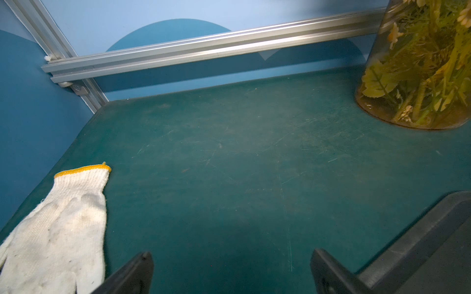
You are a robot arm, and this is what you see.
- TCP to the white work glove at pixel (x=51, y=250) along tool axis: 4.4 cm
- TCP aim correction toward the white work glove at pixel (x=51, y=250): 18.1 cm left, then 6.5 cm down
